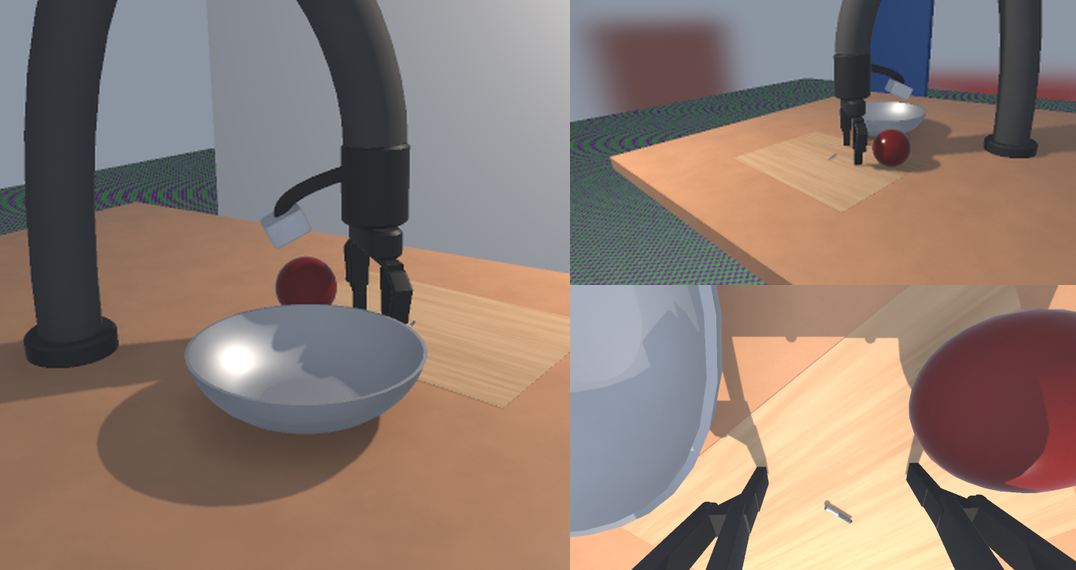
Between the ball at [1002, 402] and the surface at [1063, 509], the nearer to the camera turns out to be the ball at [1002, 402].
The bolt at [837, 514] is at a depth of 15.0 centimetres.
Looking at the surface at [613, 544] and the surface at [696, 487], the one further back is the surface at [613, 544].
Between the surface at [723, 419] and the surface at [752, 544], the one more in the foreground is the surface at [723, 419].
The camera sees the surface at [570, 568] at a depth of 18.8 centimetres.
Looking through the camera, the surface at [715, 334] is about 5.2 centimetres away.
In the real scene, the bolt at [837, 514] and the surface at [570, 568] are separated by 25.9 centimetres, point to point.
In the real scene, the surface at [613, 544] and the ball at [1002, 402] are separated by 27.8 centimetres, point to point.
